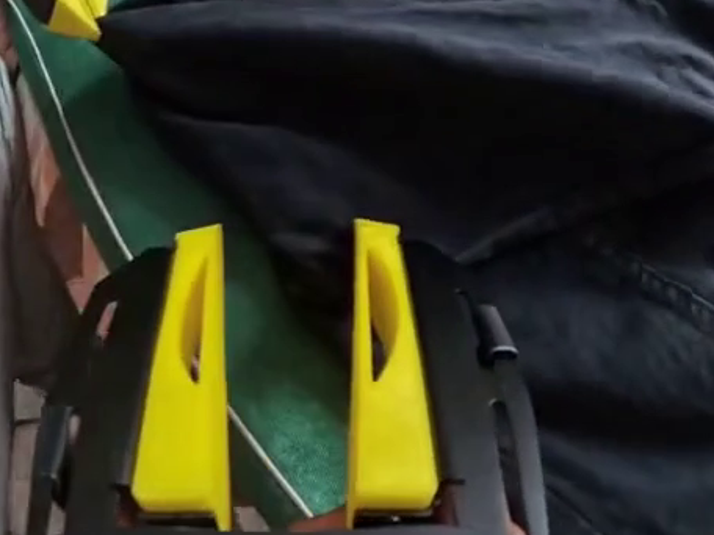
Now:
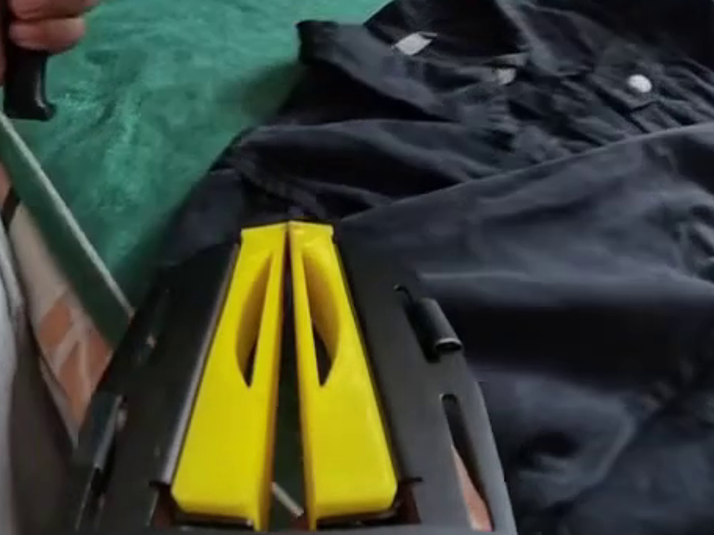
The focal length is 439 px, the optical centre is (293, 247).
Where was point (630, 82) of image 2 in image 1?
out of view
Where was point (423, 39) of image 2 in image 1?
out of view
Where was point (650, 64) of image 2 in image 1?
out of view
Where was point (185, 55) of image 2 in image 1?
out of view
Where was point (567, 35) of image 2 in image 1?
out of view
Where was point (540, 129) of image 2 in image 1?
out of view
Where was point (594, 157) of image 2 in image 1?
out of view
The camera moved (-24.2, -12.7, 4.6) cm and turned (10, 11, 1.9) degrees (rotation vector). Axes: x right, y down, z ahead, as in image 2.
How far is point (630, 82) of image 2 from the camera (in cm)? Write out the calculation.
Same point in image 1: out of view, so can't triangulate
Depth by eye ≈ 69.3 cm
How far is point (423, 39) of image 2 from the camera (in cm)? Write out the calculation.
Same point in image 1: out of view, so can't triangulate
Depth by eye ≈ 73.1 cm
